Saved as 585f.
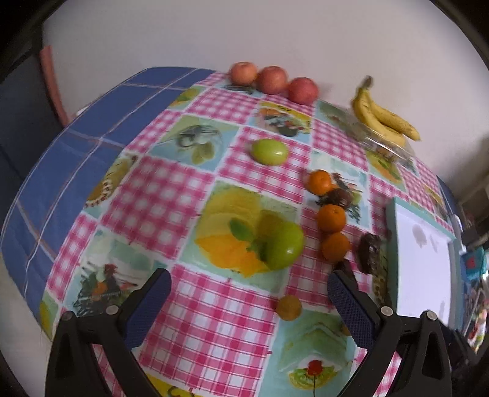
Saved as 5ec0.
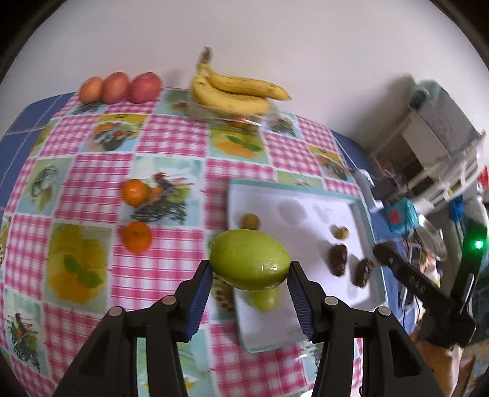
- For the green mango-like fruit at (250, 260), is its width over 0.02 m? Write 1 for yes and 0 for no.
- 1
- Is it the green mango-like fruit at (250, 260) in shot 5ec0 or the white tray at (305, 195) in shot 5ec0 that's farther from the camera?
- That's the white tray.
